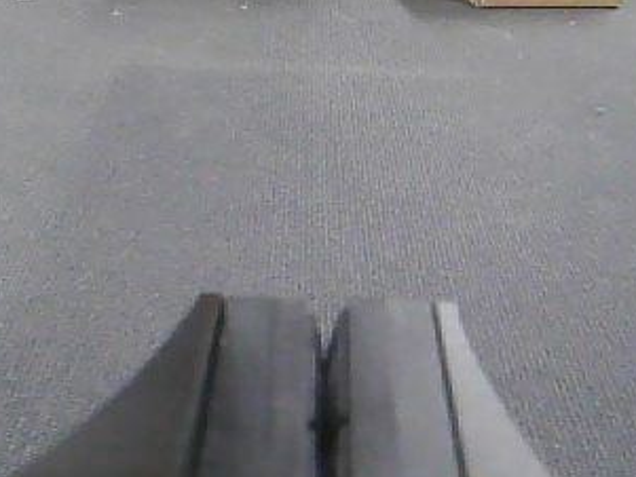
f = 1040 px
How far from the camera would you say the spot at (267,380) is?
10.4 centimetres or so.
How far from the camera would you say the spot at (516,229) is?
44.6 centimetres or so.
How far from the camera would you say the spot at (108,288) is?
38.1 centimetres or so.
How far from the camera would you say the spot at (265,353) is?
10.9 centimetres or so.
How far from the camera would you say the spot at (239,100) is?
55.3 centimetres or so.
How far from the camera would you say the spot at (465,353) is?
11.0 centimetres or so.
Quick one: depth of the spot at (328,237)?
I'd say 42.7 centimetres.
distance from the spot at (328,237) to the spot at (516,229)?
I'd say 8.2 centimetres.
